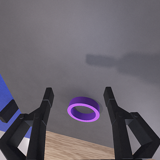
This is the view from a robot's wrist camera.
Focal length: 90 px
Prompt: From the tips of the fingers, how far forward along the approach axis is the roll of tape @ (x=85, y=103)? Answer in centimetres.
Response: 5.4

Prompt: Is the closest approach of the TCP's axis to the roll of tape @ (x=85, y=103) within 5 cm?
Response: no

